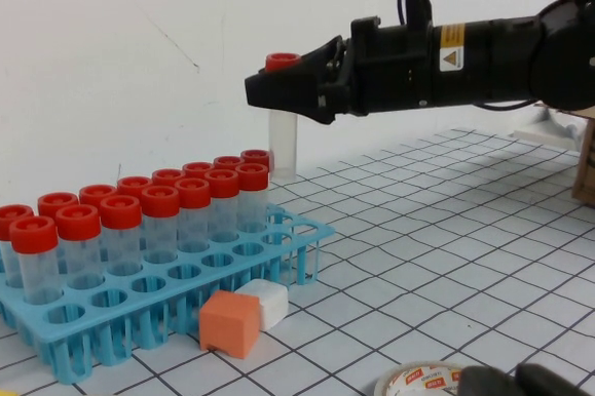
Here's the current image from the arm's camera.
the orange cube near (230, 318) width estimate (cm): 4.9
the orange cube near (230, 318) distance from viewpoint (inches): 18.4
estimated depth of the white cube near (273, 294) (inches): 20.1
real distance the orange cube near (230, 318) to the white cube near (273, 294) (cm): 5.6
